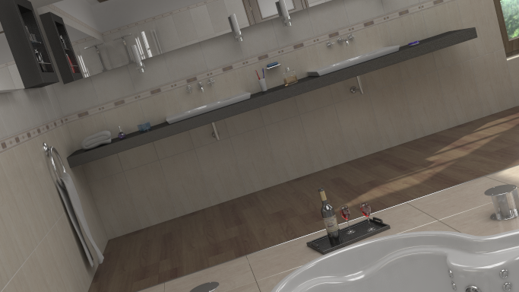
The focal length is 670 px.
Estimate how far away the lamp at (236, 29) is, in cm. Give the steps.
Opposite edges: (230, 14), (239, 41)
Physical size: about 22.1 cm
Apparent size = sqrt((239 - 230)^2 + (41 - 14)^2) = 28 px
Distance = focal length * physical size / apparent size = 670 * 22.1 / 28 = 528.8 cm
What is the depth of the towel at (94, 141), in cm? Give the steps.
Opposite edges: (81, 144), (111, 135)
Physical size: about 24.2 cm
Apparent size = sqrt((111 - 81)^2 + (144 - 135)^2) = 31 px
Distance = focal length * physical size / apparent size = 670 * 24.2 / 31 = 523.0 cm
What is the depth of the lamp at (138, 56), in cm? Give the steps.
Opposite edges: (132, 45), (143, 72)
Physical size: about 23.2 cm
Apparent size = sqrt((143 - 132)^2 + (72 - 45)^2) = 29 px
Distance = focal length * physical size / apparent size = 670 * 23.2 / 29 = 536.0 cm
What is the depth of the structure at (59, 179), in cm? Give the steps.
Opposite edges: (45, 142), (64, 188)
Physical size: about 32.0 cm
Apparent size = sqrt((64 - 45)^2 + (188 - 142)^2) = 50 px
Distance = focal length * physical size / apparent size = 670 * 32.0 / 50 = 428.8 cm
